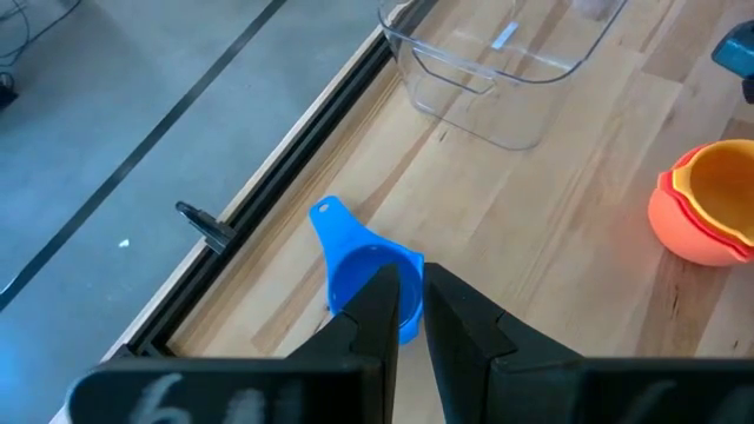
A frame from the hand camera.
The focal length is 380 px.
Query: Should I tell a person facing the camera to turn to their left from the yellow measuring cup at <713, 180> to find the blue cup at <359, 252>?
Result: no
Query: Reading the image line by line, starting at the top like a page of text, which of the yellow measuring cup at <713, 180> or the blue cup at <359, 252> comes later?
Result: the blue cup
Query: If someone meant to list the blue cup at <359, 252> and the yellow measuring cup at <713, 180> from left to right but mistakenly went right to left, which would they name first, the yellow measuring cup at <713, 180> or the blue cup at <359, 252>?
Result: the yellow measuring cup
